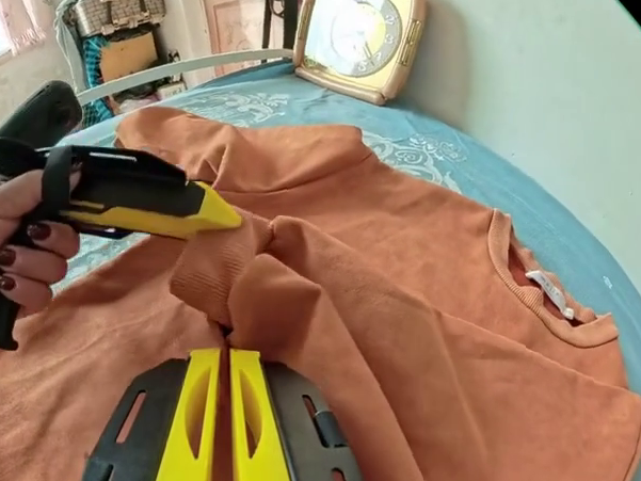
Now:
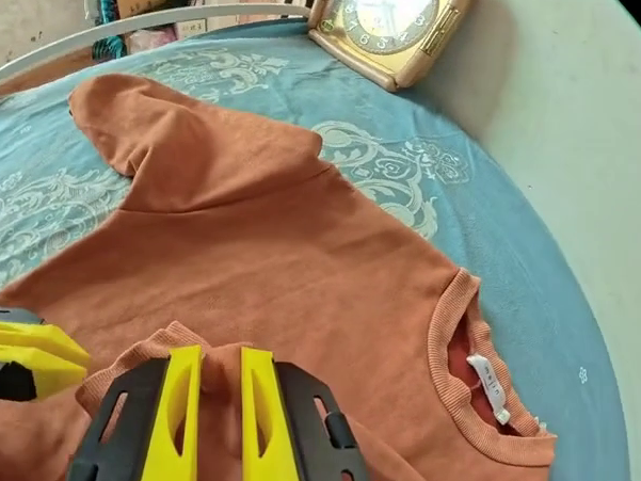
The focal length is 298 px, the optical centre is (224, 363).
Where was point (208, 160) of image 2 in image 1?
[271, 158]
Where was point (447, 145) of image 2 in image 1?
[440, 136]
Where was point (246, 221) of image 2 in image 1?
[322, 197]
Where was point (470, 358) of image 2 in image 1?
[528, 273]
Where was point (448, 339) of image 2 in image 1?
[506, 261]
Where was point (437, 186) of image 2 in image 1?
[448, 163]
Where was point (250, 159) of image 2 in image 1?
[308, 152]
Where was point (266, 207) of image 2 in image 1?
[334, 185]
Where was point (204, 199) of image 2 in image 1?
[282, 182]
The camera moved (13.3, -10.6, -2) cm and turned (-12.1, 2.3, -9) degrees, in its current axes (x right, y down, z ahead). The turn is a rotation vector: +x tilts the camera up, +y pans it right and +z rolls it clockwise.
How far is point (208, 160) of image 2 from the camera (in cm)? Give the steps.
In image 1: (271, 158)
Lens distortion: too large to triangulate
Depth by eye ≈ 34.7 cm
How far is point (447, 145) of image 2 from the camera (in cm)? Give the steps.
In image 1: (440, 136)
Lens distortion: too large to triangulate
Depth by eye ≈ 39.6 cm
